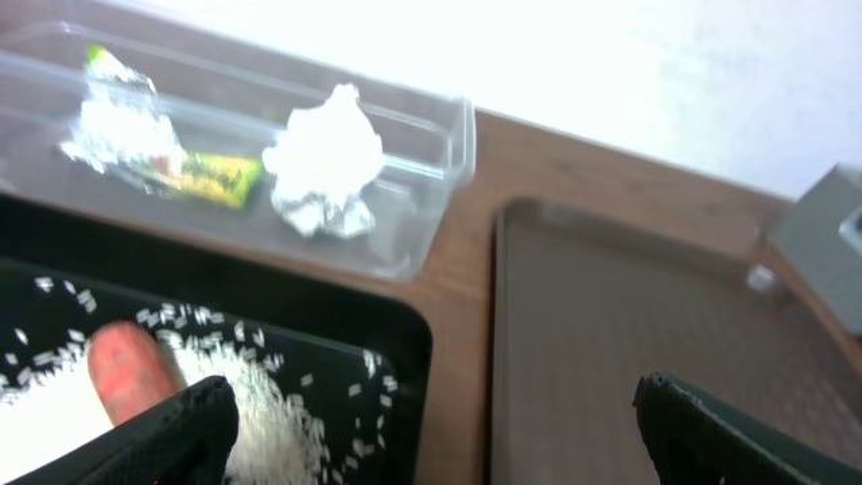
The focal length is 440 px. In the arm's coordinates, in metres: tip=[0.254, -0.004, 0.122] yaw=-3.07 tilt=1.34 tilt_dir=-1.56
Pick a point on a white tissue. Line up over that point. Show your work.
White tissue: at (325, 159)
Going straight down, the gripper lands: below the picture
Offset right in the picture ≈ -0.048 m
Offset up in the picture ≈ 0.156 m
Picture right, in the arm's axes = (cos(yaw), sin(yaw)) = (cos(-3.07), sin(-3.07)) = (-0.997, -0.072)
Picture up, in the arm's axes = (-sin(yaw), cos(yaw)) = (0.072, -0.997)
Move = offset right × picture right + offset up × picture up = -0.048 × (-0.997, -0.072) + 0.156 × (0.072, -0.997) = (0.059, -0.152) m
Goal = tip + move = (0.254, -0.004) + (0.059, -0.152) = (0.313, -0.156) m
Distance to move = √(0.059² + (-0.152)²) = 0.163 m
Lined up before moving (within 0.02 m)? 0.163 ≥ 0.02, so no
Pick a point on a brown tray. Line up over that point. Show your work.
Brown tray: at (624, 305)
Going straight down, the gripper lands: below the picture
Offset right in the picture ≈ 0.195 m
Offset up in the picture ≈ 0.188 m
Picture right, in the arm's axes = (cos(yaw), sin(yaw)) = (cos(-3.07), sin(-3.07)) = (-0.997, -0.072)
Picture up, in the arm's axes = (-sin(yaw), cos(yaw)) = (0.072, -0.997)
Move = offset right × picture right + offset up × picture up = 0.195 × (-0.997, -0.072) + 0.188 × (0.072, -0.997) = (-0.181, -0.201) m
Goal = tip + move = (0.254, -0.004) + (-0.181, -0.201) = (0.073, -0.205) m
Distance to move = √((-0.181)² + (-0.201)²) = 0.270 m
Lined up before moving (within 0.02 m)? 0.270 ≥ 0.02, so no
